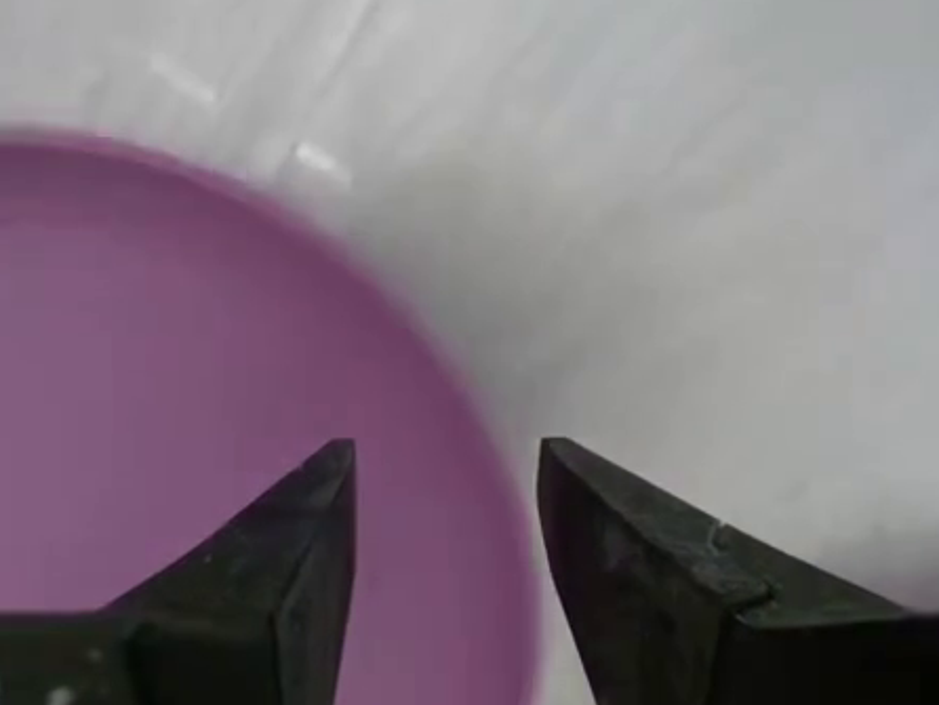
How distant is the purple plate located at x=24, y=388 from the gripper fingertips (inches)? Use a full sentence.
Answer: The straight-line distance between the gripper tips and the purple plate located at x=24, y=388 is 4 in.
